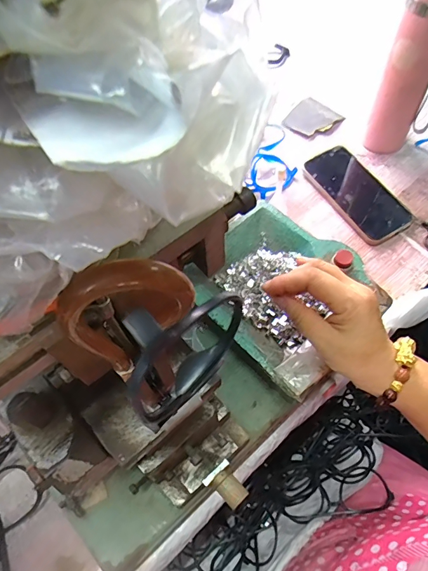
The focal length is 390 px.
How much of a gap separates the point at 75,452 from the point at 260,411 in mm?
194

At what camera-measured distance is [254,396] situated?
375mm

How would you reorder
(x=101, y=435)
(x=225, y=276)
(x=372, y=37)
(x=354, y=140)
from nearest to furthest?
(x=101, y=435), (x=225, y=276), (x=372, y=37), (x=354, y=140)

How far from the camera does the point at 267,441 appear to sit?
1.283ft

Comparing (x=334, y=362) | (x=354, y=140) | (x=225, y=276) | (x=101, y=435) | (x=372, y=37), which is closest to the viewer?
(x=101, y=435)

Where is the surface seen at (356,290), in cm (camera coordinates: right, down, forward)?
(11.8, 0.5, 31.8)

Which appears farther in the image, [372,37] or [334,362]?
[372,37]

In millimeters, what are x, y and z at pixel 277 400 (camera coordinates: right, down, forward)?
(62, 113, 371)

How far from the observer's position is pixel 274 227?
448 mm

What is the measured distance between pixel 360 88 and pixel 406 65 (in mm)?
87

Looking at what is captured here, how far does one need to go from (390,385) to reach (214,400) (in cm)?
15.2

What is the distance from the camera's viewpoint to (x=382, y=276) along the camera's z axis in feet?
1.593

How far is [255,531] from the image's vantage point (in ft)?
1.593

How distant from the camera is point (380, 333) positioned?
1.050ft

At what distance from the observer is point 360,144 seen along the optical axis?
23.61 inches

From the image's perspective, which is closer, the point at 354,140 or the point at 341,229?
the point at 341,229

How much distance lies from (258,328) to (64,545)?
10.66 inches

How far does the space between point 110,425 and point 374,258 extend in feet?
1.301

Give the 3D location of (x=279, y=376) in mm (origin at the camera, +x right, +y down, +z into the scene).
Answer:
(60, 85, 352)

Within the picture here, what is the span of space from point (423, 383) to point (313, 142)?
41.2 cm

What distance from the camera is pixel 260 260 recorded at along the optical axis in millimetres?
427

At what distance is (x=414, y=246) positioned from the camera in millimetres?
502

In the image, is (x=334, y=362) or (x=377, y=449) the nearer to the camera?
(x=334, y=362)
